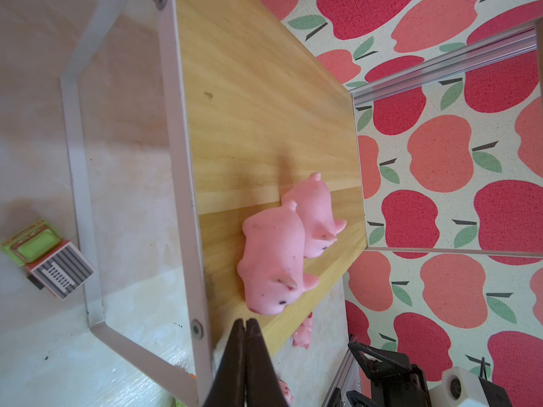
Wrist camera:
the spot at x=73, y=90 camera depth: 17.6 cm
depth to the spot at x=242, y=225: 11.2 cm
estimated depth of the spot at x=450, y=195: 65.7 cm
